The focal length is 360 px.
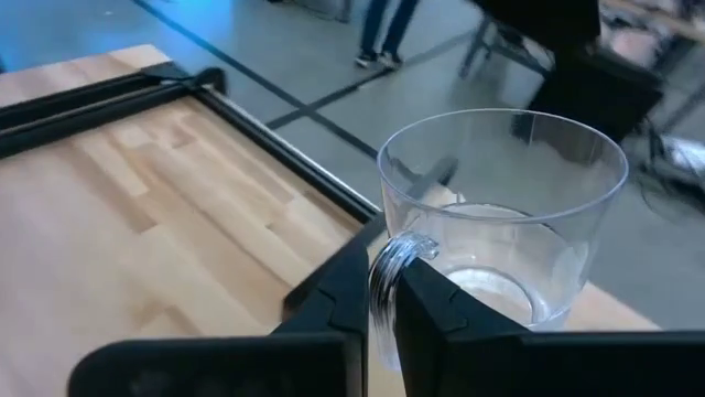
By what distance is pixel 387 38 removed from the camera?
266.8 centimetres

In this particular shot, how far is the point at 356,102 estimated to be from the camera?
2327mm

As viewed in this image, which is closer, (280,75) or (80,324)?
(80,324)

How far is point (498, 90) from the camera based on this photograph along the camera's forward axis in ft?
9.449

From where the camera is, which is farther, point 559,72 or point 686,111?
point 686,111

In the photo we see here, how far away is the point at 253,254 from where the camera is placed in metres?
0.418

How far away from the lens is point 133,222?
1.357ft

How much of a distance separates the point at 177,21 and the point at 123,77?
8.129 feet

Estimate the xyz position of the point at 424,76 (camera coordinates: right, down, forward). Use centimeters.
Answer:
(57.1, -93.7, 277.8)

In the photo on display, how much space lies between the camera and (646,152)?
2531 millimetres

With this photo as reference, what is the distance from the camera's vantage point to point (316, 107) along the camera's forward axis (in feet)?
7.203

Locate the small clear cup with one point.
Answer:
[500,210]

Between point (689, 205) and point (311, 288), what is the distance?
10.021 feet

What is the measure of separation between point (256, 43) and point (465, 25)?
233.1 centimetres

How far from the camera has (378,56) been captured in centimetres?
276.4

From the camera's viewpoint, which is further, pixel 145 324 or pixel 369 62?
pixel 369 62

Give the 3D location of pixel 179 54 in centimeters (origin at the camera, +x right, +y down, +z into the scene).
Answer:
(-111.1, -92.0, 229.6)

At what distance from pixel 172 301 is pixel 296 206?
0.187m
